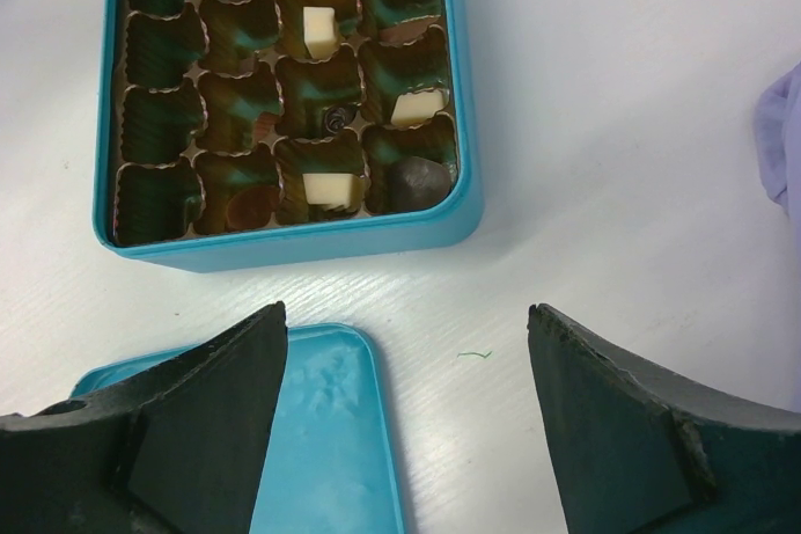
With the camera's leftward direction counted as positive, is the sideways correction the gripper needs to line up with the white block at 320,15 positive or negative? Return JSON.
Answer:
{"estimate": "positive"}
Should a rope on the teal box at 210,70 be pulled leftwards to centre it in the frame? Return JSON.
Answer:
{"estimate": "no"}
